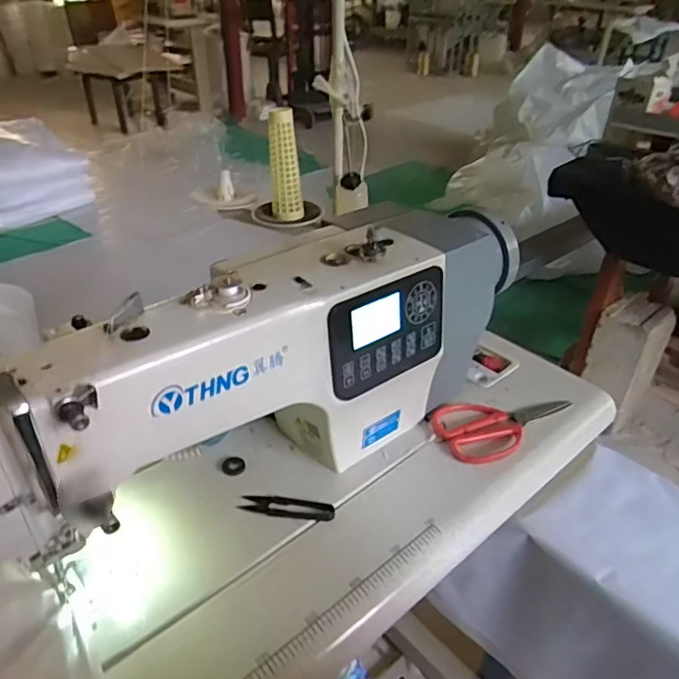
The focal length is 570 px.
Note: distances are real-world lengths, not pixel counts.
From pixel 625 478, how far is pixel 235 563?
67.5 centimetres

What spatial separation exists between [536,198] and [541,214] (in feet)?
0.25

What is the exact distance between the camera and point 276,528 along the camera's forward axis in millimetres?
560

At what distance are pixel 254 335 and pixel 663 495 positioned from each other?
0.76m

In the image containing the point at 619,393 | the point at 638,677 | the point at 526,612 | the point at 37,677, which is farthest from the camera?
the point at 619,393

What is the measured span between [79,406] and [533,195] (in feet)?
8.31

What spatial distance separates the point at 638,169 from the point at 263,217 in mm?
1044

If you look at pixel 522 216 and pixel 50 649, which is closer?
pixel 50 649

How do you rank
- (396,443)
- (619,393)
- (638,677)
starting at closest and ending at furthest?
(396,443), (638,677), (619,393)

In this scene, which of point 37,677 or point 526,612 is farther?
point 526,612

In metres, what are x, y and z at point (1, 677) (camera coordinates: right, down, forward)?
(-0.252, 0.253, 0.423)

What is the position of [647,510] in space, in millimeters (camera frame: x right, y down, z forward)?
(468, 260, 855)

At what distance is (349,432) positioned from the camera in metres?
0.61

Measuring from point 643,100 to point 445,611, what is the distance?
1.42 metres

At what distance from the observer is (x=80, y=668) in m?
0.43

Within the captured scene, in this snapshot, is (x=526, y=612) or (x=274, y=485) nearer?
(x=274, y=485)

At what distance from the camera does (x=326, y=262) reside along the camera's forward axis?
1.824 feet

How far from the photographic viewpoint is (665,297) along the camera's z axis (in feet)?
6.49

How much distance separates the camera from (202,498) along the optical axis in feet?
1.92

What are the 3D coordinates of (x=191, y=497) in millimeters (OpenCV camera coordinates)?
(-153, 163, 586)

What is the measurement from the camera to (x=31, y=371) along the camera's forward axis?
39.0cm

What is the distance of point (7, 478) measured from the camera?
0.37 metres

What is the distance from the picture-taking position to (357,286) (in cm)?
51.6
